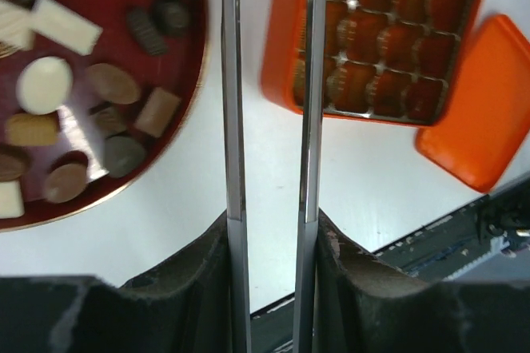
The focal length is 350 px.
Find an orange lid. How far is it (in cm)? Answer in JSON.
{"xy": [502, 89], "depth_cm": 44.4}
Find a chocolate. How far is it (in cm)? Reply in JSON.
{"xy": [123, 149], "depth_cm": 26.4}
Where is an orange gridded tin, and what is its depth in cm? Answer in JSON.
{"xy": [400, 13], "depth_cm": 30.5}
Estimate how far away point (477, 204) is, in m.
0.51
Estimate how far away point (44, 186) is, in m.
0.25
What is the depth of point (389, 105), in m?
0.33
